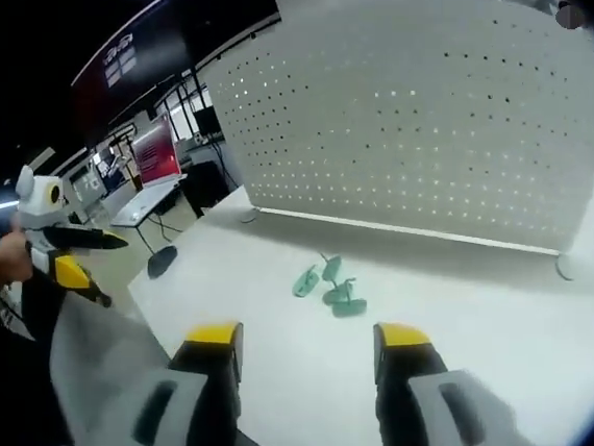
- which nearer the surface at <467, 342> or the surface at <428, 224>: The surface at <467, 342>.
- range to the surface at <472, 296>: 8 in.
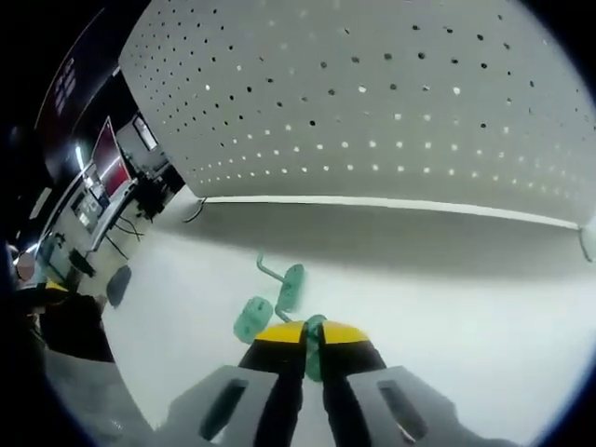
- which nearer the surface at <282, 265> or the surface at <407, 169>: The surface at <407, 169>.
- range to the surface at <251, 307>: 7 in.
